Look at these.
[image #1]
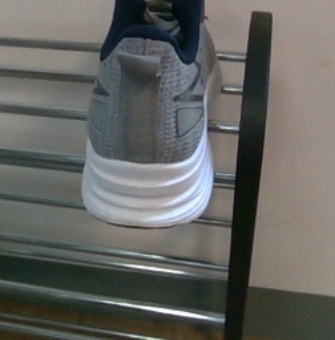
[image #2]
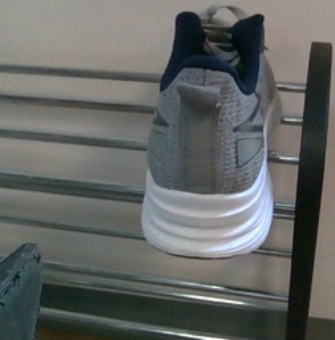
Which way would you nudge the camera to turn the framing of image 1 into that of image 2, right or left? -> Left
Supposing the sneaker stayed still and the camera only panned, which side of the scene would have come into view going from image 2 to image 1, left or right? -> Right
